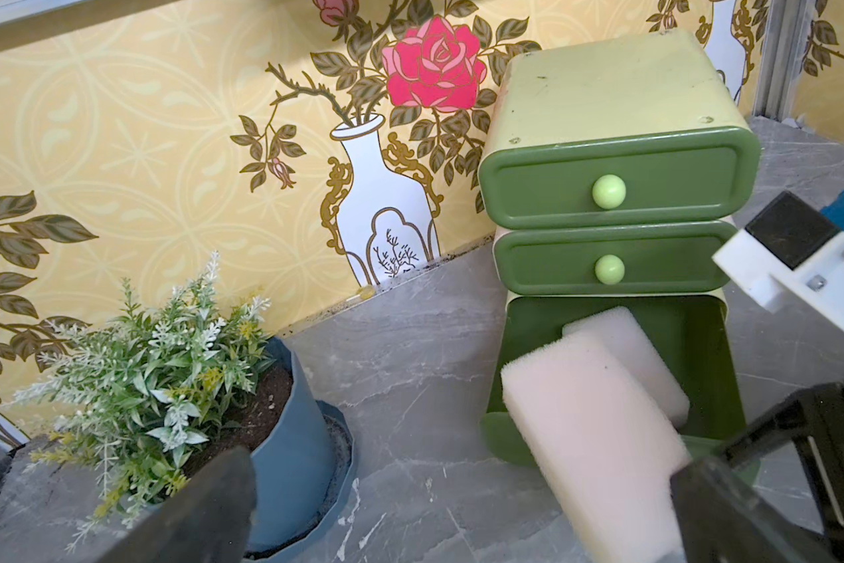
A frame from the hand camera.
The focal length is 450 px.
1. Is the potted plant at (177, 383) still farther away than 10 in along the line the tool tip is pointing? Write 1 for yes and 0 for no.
0
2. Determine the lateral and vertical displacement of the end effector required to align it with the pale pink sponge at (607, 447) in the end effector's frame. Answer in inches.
3.1 in right; 4.5 in down
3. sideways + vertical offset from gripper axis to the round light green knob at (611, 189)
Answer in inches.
4.1 in right; 1.2 in down
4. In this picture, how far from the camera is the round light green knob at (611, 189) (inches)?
12.0 in
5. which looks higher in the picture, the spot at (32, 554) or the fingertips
The fingertips
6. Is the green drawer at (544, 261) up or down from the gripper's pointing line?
Down
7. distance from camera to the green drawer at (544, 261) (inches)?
14.2 in
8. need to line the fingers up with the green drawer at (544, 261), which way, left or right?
Right
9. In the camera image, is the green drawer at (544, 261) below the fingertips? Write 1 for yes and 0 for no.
0
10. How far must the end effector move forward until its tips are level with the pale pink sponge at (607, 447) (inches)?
3.8 in
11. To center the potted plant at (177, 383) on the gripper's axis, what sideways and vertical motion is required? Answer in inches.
7.3 in left; 5.1 in down
